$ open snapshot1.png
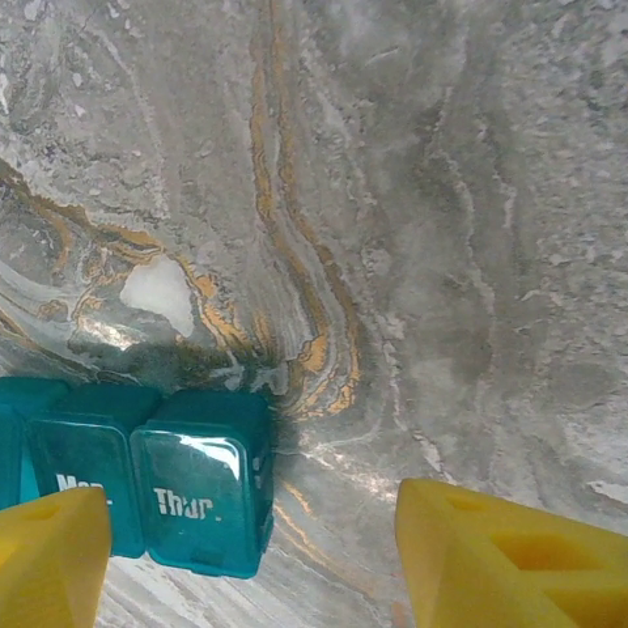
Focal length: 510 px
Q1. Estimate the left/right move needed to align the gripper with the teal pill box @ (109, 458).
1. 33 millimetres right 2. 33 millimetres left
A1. 2

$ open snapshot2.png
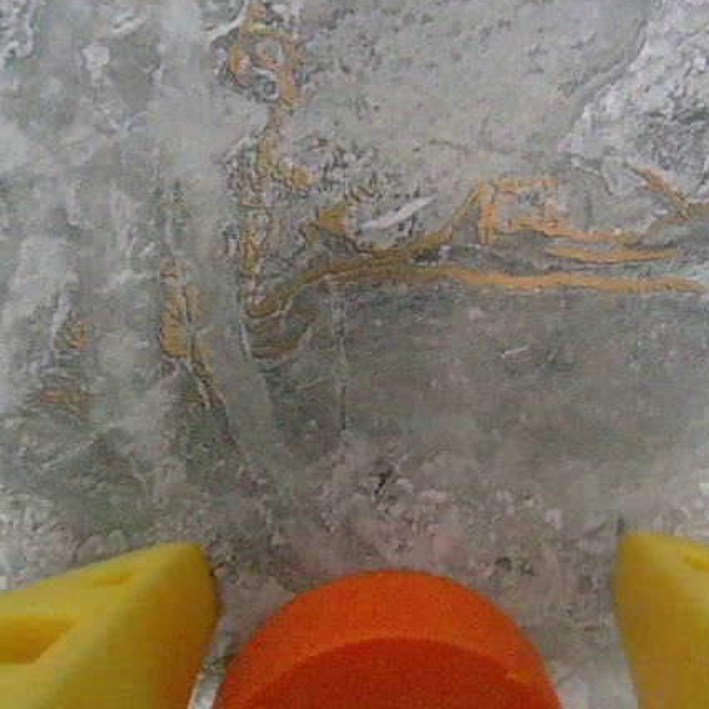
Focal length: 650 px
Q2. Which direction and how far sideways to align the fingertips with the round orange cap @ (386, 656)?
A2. 3 millimetres left

